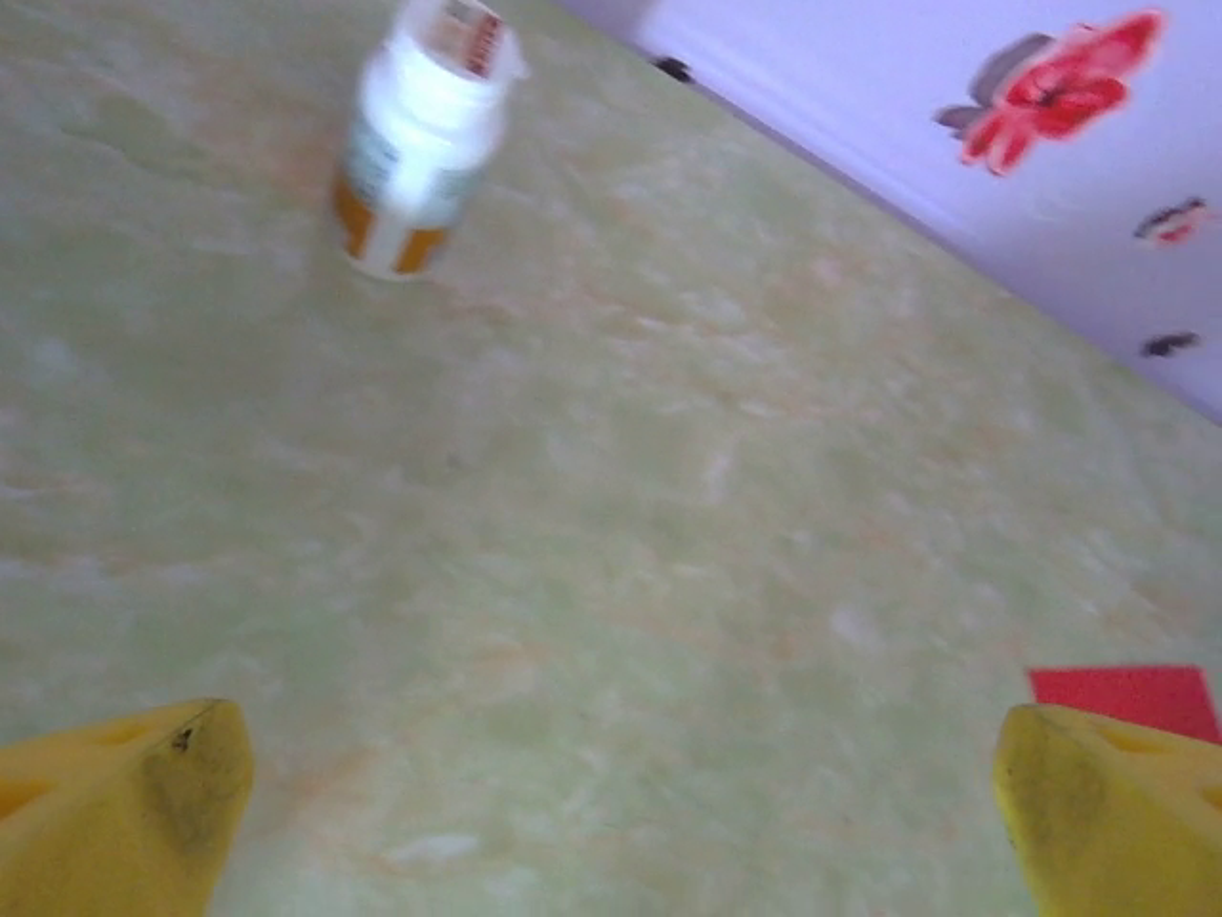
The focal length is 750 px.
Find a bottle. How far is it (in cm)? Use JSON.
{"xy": [422, 144], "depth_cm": 24.6}
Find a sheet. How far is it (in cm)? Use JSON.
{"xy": [1127, 694], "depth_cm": 46.7}
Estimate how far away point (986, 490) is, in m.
0.470
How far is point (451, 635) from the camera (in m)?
0.277
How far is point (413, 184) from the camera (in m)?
0.263
